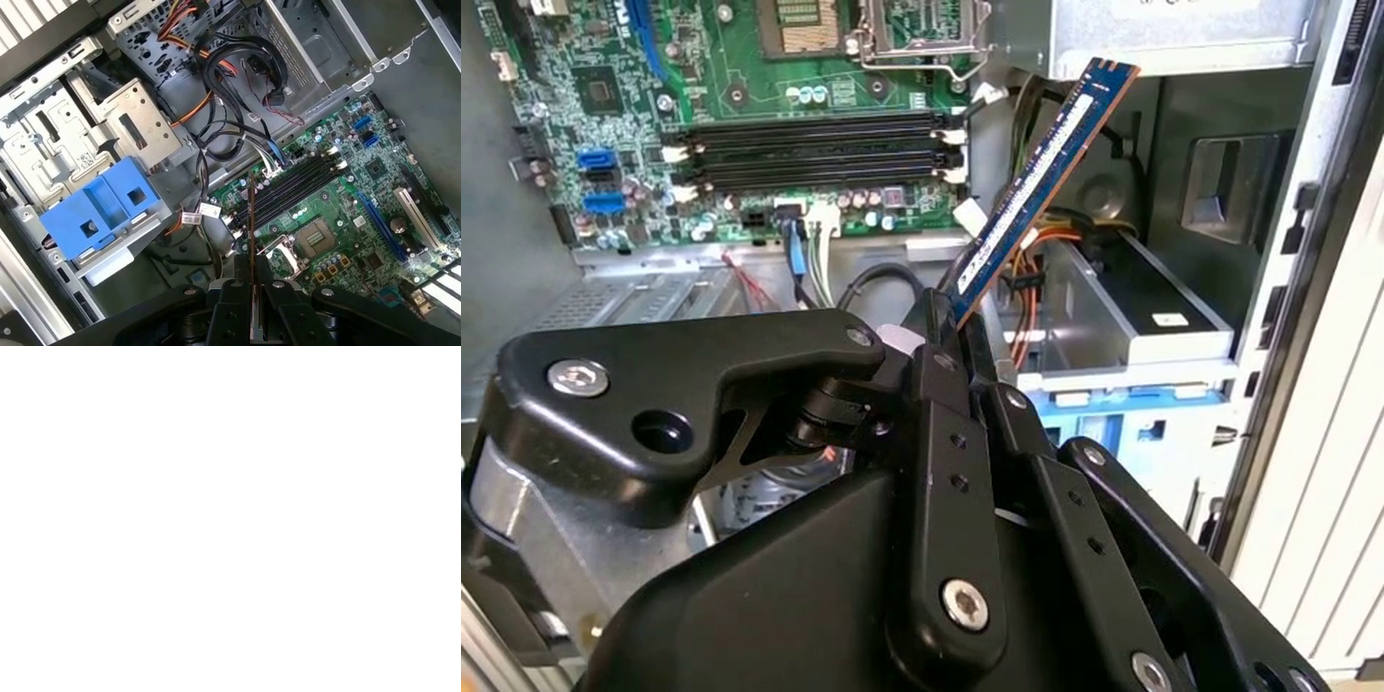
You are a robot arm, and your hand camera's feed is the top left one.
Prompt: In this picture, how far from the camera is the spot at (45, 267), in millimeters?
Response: 211 millimeters.

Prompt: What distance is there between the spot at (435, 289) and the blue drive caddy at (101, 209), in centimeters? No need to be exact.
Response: 39 centimeters.

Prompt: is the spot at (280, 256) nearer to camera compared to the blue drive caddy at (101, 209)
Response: No.

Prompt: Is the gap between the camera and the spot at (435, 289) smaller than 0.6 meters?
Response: Yes.

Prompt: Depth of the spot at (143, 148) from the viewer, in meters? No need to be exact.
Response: 0.21 meters.

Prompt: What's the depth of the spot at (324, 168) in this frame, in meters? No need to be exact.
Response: 0.35 meters.

